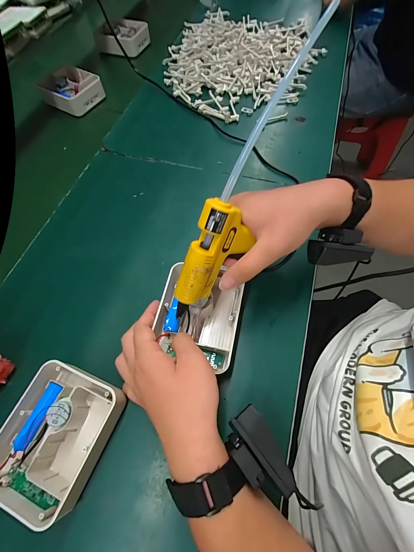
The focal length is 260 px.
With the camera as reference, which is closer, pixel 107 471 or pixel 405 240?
pixel 107 471

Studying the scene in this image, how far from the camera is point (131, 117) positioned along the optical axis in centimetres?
55.5

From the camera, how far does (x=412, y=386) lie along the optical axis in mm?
296

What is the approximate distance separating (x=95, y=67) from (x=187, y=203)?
0.69 metres

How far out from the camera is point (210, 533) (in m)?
0.20

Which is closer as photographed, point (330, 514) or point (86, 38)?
point (330, 514)

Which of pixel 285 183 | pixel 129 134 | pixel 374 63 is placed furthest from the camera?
pixel 374 63

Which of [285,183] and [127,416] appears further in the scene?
[285,183]

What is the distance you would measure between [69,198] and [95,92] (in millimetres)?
304

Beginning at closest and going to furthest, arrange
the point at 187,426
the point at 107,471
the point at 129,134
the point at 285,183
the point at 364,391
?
the point at 187,426 → the point at 107,471 → the point at 364,391 → the point at 285,183 → the point at 129,134

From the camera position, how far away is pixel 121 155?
0.52 metres

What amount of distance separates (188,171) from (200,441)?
0.43 m

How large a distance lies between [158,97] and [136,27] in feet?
0.95

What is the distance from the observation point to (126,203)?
462mm

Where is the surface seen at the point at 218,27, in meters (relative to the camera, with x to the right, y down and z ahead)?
(0.031, -0.669, 0.711)

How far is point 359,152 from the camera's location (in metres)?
1.46

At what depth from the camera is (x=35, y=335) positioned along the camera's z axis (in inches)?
14.14

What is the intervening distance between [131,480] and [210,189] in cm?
42.5

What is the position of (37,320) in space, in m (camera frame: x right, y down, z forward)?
(-0.237, 0.063, 0.369)

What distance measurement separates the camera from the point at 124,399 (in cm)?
30.6

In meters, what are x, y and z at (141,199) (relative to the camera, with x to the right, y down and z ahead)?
(-0.116, -0.135, 0.464)

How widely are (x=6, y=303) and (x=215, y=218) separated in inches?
12.84

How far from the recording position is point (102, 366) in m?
0.34
